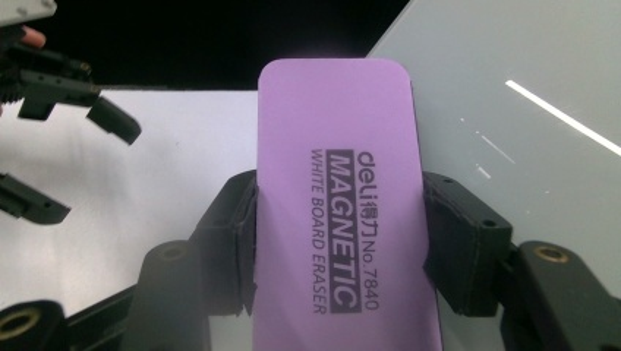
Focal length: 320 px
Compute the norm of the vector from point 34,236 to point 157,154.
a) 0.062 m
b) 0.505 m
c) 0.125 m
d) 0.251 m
c)
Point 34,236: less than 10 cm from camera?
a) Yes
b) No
b)
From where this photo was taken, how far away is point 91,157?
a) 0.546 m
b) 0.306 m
b)
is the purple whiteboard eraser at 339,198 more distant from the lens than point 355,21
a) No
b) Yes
a)
